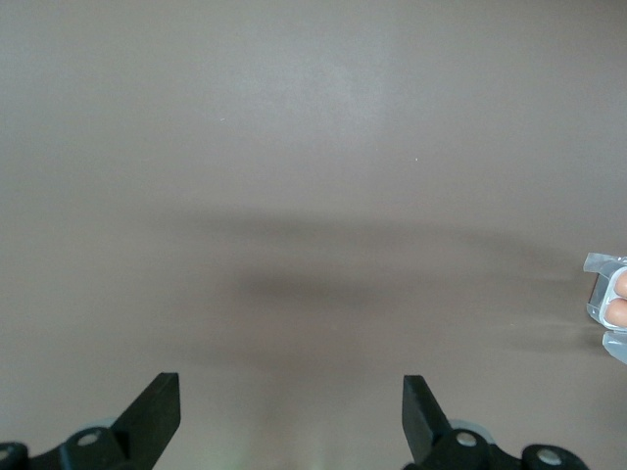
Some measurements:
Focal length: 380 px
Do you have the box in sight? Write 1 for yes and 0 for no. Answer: 1
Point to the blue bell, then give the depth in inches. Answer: I can't see the blue bell here.
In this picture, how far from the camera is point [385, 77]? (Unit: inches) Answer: 20.0 inches
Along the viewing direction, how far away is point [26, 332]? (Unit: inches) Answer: 23.2 inches
